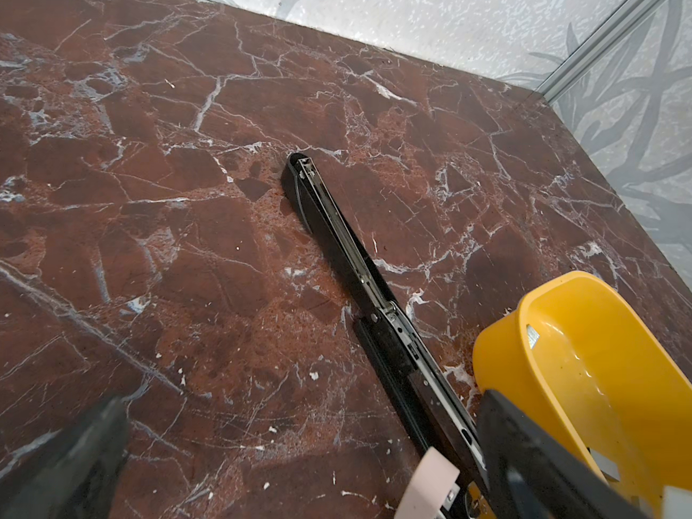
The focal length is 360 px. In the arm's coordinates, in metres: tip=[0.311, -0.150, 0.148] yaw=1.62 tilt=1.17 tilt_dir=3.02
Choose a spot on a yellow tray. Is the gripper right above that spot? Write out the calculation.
Yellow tray: at (570, 356)
Where the gripper would land: (200, 468)
Error right in the image ≈ 0.337 m
Error up in the image ≈ 0.092 m
Image right, in the arm's axes = (cos(yaw), sin(yaw)) = (cos(1.62), sin(1.62)) = (-0.049, 0.999)
Image up, in the arm's axes = (-sin(yaw), cos(yaw)) = (-0.999, -0.049)
Move = error right × image right + error up × image up = 0.337 × (-0.049, 0.999) + 0.092 × (-0.999, -0.049) = (-0.108, 0.332) m
New position = tip + move = (0.311, -0.150) + (-0.108, 0.332) = (0.203, 0.182) m
Length of the move = √((-0.108)² + 0.332²) = 0.349 m
Lined up (within 0.02 m)? 0.349 ≥ 0.02, so no
